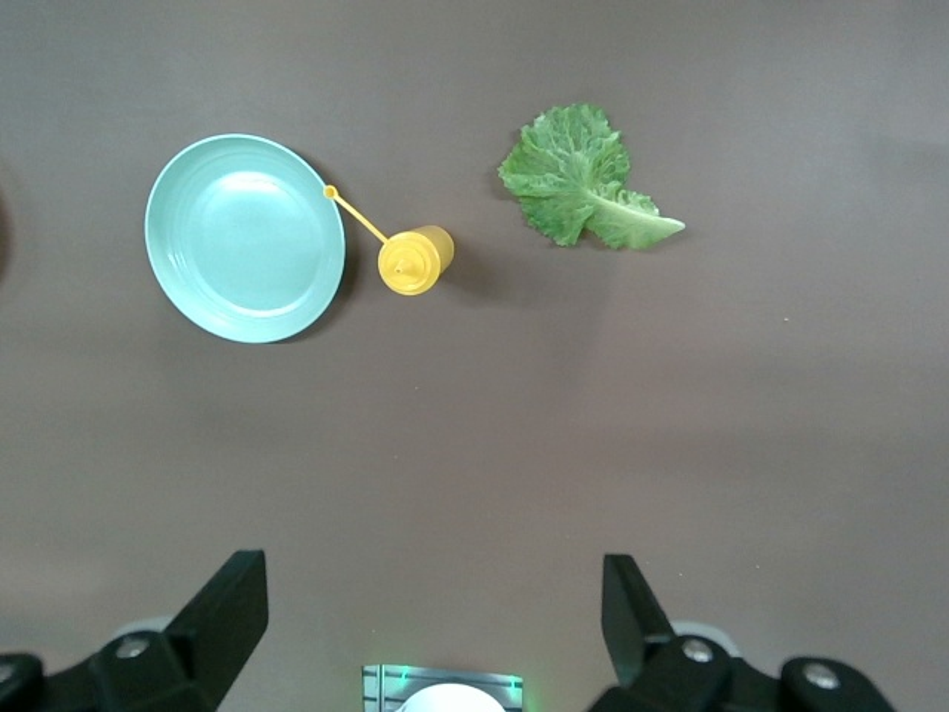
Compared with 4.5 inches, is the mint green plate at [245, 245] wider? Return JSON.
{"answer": true}

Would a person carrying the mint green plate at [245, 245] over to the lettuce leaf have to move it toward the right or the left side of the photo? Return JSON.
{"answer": "right"}

